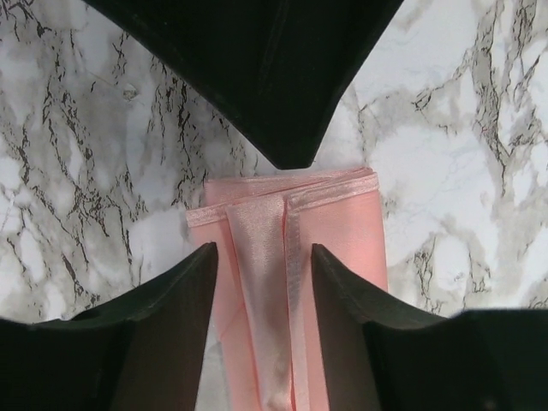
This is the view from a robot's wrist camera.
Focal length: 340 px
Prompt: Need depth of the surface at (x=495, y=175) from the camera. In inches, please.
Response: 7.9in

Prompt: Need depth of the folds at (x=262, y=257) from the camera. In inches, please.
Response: 5.9in

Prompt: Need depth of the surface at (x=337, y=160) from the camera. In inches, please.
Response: 7.0in

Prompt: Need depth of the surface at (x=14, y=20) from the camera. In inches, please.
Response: 5.5in

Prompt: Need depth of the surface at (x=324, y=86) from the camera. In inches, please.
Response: 3.5in

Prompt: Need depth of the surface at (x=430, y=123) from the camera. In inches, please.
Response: 7.4in

